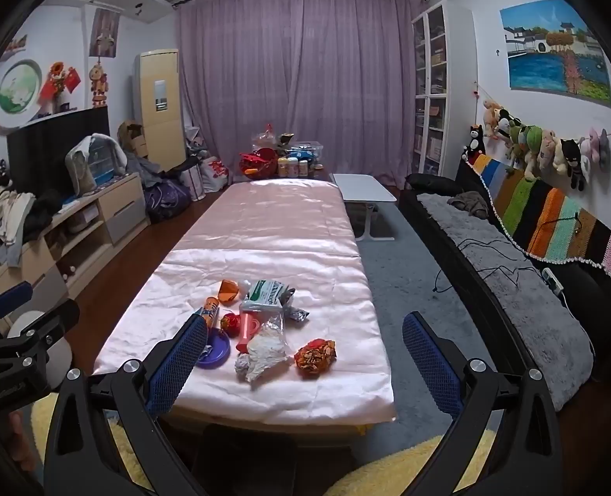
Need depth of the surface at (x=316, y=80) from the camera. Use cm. about 198 cm
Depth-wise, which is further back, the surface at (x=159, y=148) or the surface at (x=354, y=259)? the surface at (x=159, y=148)
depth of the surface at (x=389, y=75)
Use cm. about 189 cm
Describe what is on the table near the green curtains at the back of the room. The curtains at the back are purple, not green, and the table near them holds a red basket, jars and other containers.
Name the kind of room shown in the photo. A living room
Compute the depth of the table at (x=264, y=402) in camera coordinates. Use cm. about 28 cm
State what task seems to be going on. Possibly tidying or sorting items with two grippers
